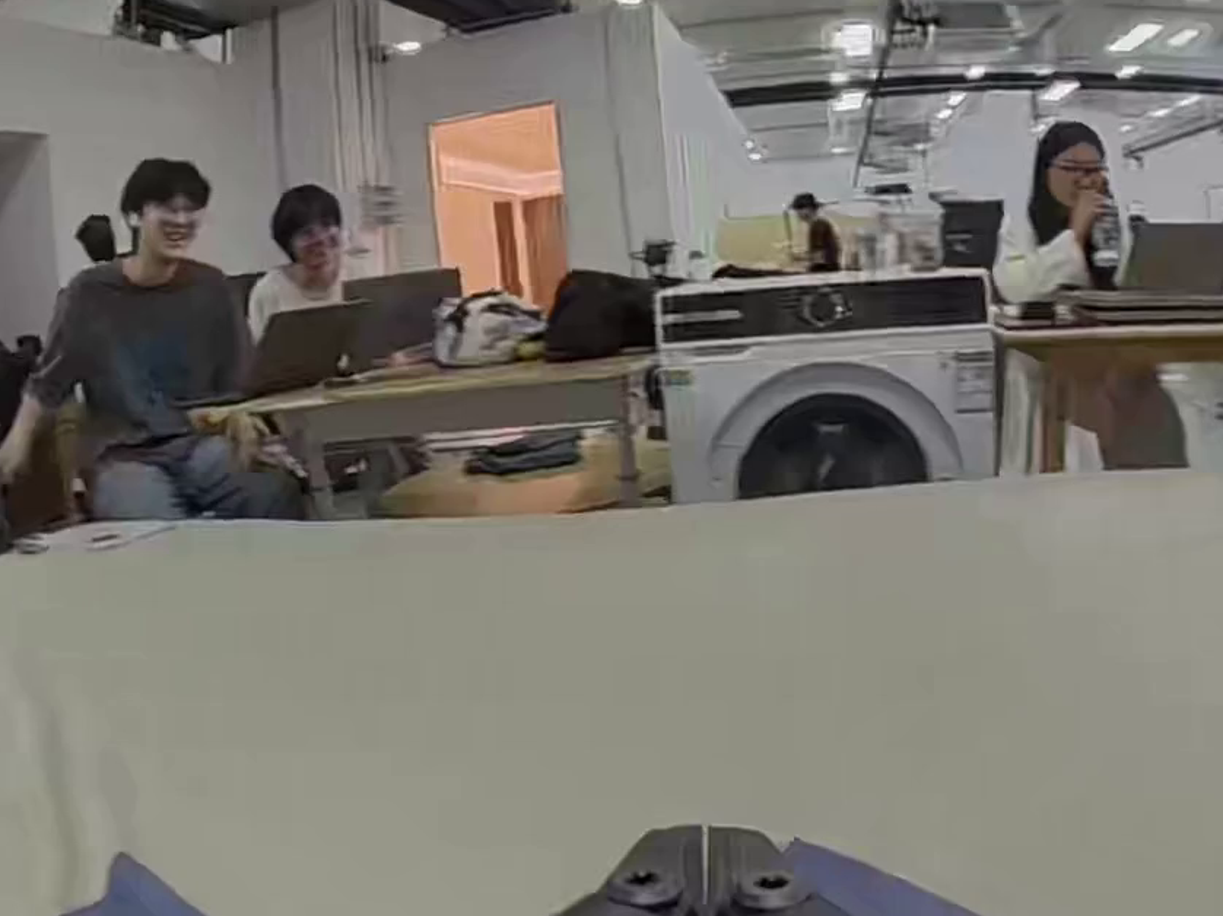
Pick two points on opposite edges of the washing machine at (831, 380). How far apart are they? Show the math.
True size ≈ 59.0 cm
Edge pixels: (663, 396), (995, 365)
Size in the image = √((995 − 663)² + (396 − 365)²) = 333 px
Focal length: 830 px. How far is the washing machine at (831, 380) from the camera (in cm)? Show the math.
Depth = focal length × true size / size in the image = 830 × 59.0 / 333 = 147.1 cm
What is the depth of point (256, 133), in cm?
558.2
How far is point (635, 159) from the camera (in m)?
6.13
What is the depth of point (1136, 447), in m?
1.84
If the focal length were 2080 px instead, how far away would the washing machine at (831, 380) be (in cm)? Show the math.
Depth = focal length × true size / size in the image = 2080 × 59.0 / 333 = 368.5 cm
